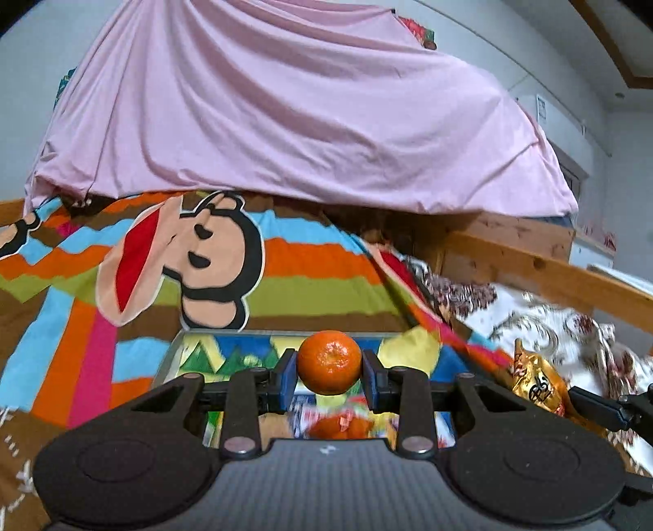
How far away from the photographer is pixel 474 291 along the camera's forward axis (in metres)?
0.553

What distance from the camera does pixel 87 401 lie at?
0.212m

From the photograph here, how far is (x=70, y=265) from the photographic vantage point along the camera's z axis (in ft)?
1.137

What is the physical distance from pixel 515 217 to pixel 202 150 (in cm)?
75.9

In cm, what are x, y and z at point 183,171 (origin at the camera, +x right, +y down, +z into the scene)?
(-33.5, -25.6, 60.4)

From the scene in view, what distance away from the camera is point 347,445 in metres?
0.060

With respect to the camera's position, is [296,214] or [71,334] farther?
[296,214]

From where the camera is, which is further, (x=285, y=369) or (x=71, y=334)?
(x=71, y=334)

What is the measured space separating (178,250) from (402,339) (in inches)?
15.05

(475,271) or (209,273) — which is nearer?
(209,273)

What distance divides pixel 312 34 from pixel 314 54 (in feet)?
0.271

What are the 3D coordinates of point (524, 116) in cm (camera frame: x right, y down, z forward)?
(67.0, -57.1, 75.7)

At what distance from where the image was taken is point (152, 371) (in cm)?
28.2

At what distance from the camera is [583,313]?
39.8 cm

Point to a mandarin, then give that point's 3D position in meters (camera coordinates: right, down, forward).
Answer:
(329, 362), at (0.000, 0.037, 0.138)

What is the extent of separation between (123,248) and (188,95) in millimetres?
516

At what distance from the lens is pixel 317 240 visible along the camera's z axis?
598 millimetres

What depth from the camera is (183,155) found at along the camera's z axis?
624 mm
